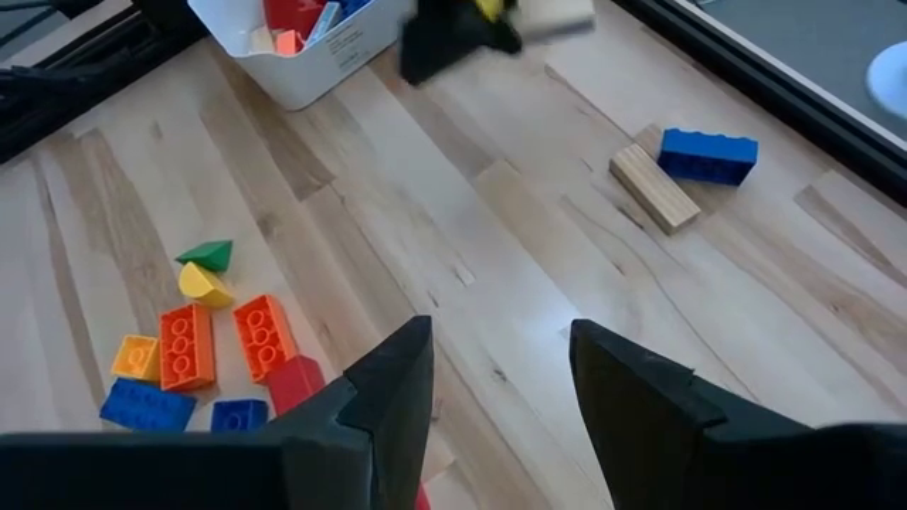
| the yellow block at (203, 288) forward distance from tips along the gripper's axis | 24 centimeters |
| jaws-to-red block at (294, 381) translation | 13 centimeters left, 14 centimeters down, 18 centimeters forward |
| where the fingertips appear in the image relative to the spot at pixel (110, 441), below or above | above |
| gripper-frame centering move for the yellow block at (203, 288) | 22 centimeters left, 10 centimeters down |
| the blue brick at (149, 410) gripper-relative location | 25 centimeters left, 17 centimeters down, 19 centimeters forward |
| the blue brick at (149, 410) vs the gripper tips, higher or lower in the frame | lower |
